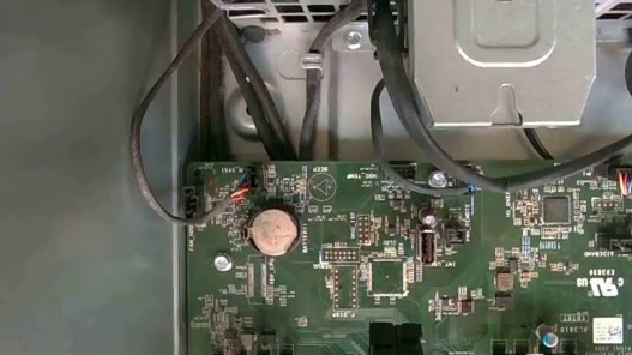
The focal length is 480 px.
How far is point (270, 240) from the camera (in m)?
0.203
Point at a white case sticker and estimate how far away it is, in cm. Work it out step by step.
Position in the image: (606, 328)
Endpoints: (593, 330), (623, 330)
Span in the image = 623 − 593 = 30 px
Actual span ≈ 1.3 cm
Depth = focal length × actual span ÷ span in the image = 480 × 1.3 ÷ 30 = 20.8 cm
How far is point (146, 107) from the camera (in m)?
0.173
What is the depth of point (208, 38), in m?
0.221
